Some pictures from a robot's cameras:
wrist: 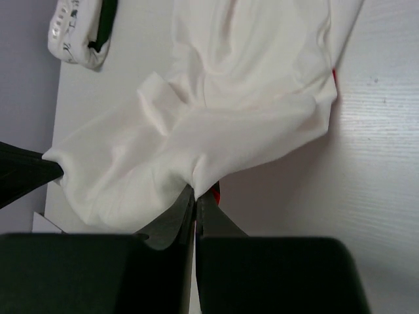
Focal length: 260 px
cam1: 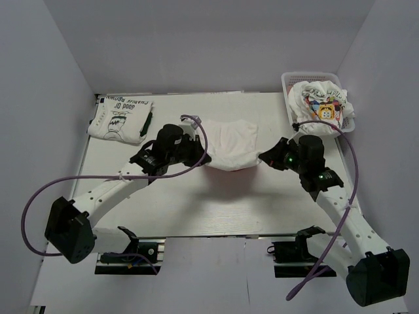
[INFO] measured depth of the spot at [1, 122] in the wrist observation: 26.7 inches
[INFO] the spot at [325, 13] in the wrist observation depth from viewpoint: 10.6 inches
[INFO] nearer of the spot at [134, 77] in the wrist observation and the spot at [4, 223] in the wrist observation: The spot at [134, 77] in the wrist observation
